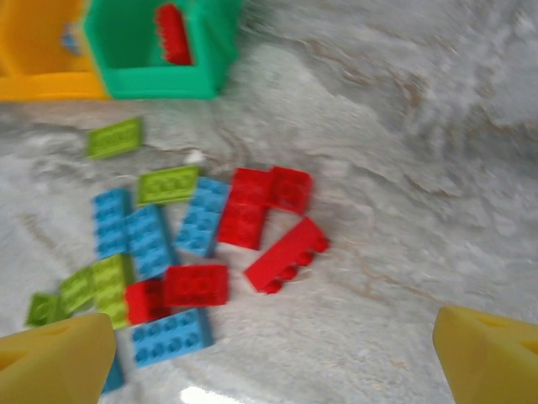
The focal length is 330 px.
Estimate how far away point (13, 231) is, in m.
0.374
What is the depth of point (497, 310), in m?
0.212
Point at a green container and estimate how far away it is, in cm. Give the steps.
Position in the image: (120, 27)
Endpoints: (92, 49), (235, 49)
Size in the image = 235 - 92 = 143 px
Real size ≈ 13.2 cm
Depth = focal length · real size / size in the image = 330 · 13.2 / 143 = 30.5 cm
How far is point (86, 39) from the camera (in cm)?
29.6
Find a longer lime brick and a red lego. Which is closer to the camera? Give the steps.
Longer lime brick: at (163, 187), depth ≈ 30.8 cm
Red lego: at (292, 252), depth ≈ 23.3 cm
Compare the depths: 23.3 < 30.8
Closer: red lego
